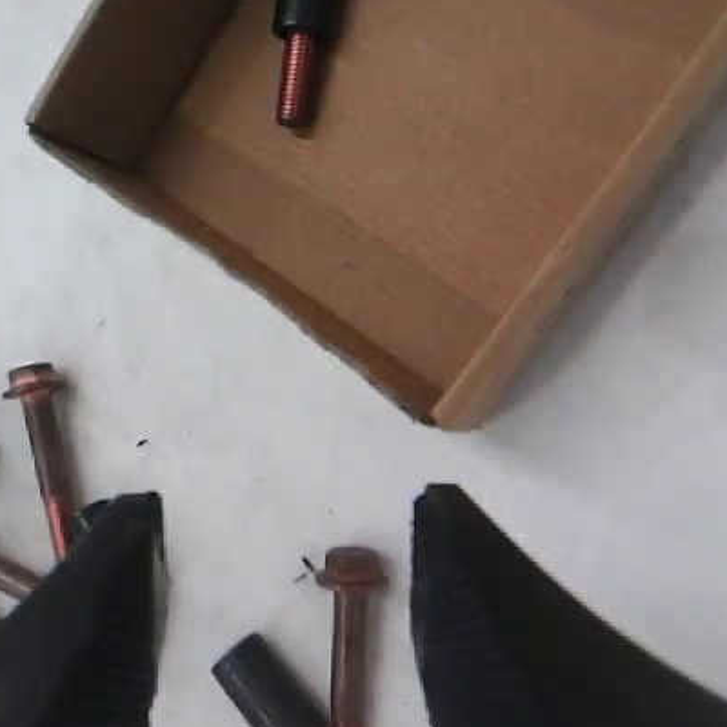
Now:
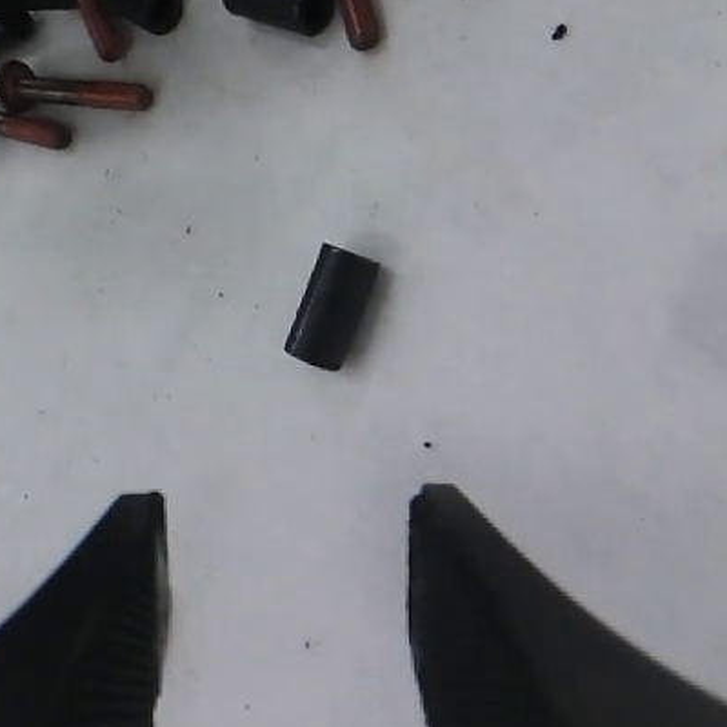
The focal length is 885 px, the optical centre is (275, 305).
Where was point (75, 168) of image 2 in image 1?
out of view
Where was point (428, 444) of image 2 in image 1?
out of view
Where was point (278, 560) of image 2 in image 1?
out of view
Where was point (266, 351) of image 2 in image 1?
out of view
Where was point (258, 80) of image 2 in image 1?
out of view
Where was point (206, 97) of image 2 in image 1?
[161, 717]
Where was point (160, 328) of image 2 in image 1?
out of view
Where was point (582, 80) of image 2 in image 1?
out of view
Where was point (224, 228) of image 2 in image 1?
out of view
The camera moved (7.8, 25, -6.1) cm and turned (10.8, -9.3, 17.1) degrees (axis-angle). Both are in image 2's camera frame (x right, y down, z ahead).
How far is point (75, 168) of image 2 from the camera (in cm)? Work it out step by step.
Same point in image 1: out of view, so can't triangulate
Depth ≈ 34.3 cm
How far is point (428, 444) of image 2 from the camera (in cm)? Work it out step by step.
Same point in image 1: out of view, so can't triangulate
Depth ≈ 25.0 cm
